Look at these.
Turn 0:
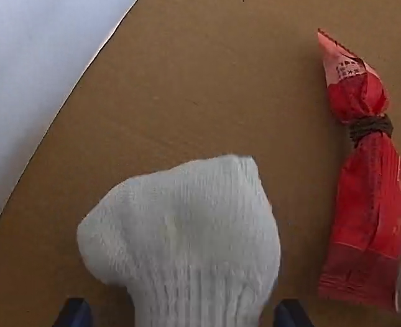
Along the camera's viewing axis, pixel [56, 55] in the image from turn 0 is 12cm out.
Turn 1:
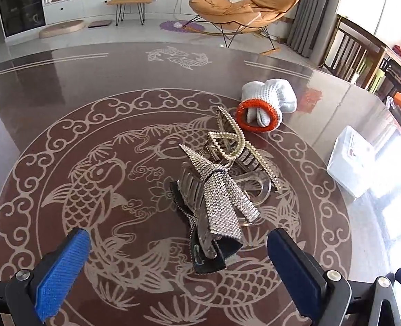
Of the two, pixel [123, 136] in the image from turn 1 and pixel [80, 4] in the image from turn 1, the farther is pixel [80, 4] in the image from turn 1.
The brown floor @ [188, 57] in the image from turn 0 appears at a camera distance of 16cm.
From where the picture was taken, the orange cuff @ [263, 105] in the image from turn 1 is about 20cm away.
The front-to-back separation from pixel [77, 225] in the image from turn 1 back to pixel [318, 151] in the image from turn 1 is 10cm.
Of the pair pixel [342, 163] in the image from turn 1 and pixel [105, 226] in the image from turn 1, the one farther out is pixel [342, 163] in the image from turn 1.
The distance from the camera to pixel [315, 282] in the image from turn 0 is 14cm.
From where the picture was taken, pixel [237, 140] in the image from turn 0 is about 15cm away.
